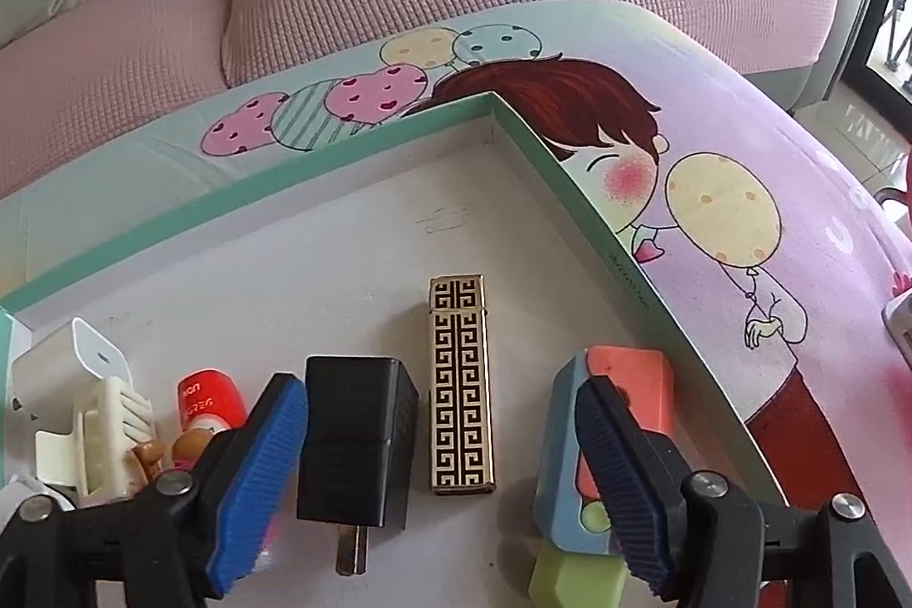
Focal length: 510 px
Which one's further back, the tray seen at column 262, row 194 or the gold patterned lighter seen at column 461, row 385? the tray
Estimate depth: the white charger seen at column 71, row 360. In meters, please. about 0.159 m
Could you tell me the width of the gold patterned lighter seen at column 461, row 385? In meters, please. about 0.019 m
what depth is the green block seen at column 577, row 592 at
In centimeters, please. about 12.3 cm
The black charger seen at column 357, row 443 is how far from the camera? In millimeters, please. about 135 mm
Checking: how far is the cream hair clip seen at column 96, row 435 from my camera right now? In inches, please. about 6.1 in
